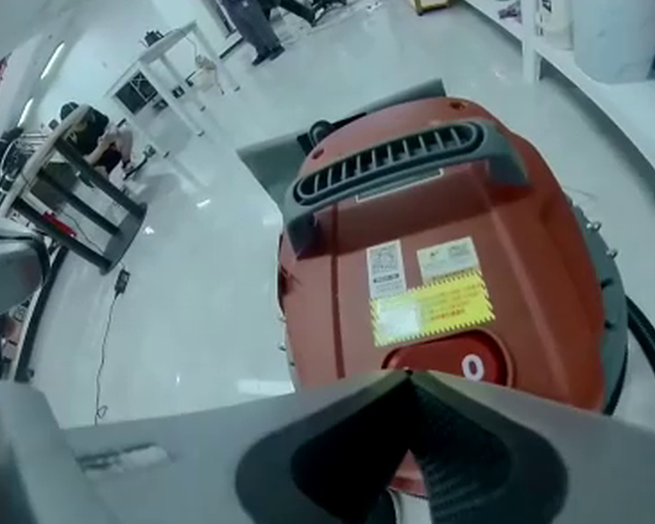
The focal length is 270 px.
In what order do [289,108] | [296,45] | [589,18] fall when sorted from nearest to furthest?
[589,18], [289,108], [296,45]

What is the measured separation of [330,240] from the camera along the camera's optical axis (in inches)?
6.58

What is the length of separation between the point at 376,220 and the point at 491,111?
0.900m

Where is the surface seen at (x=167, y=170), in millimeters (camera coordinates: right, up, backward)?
(-1258, 658, -2000)

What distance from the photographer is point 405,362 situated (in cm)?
12.7

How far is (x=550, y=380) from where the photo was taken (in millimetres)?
90

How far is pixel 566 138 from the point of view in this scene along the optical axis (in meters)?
0.520

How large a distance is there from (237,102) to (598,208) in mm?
2494

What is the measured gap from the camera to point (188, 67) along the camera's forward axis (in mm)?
4305

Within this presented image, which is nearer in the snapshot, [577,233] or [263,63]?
[577,233]

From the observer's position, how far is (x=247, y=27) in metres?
2.309

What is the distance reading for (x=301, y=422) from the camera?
7.6 centimetres

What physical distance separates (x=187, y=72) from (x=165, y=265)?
4.974m

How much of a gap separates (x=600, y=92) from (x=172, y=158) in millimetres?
2644

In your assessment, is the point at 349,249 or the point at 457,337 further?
the point at 349,249

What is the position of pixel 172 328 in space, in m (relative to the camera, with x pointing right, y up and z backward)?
(-0.563, -0.236, -0.970)

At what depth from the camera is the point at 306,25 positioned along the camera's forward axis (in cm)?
304.1

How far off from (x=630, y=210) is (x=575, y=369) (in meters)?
0.651

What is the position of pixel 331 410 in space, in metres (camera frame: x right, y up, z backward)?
(-0.001, -0.046, -0.080)

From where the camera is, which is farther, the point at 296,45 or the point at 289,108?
the point at 296,45

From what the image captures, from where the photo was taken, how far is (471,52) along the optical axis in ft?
3.144

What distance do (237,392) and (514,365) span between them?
0.738 meters

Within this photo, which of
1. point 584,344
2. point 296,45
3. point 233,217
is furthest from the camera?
point 296,45
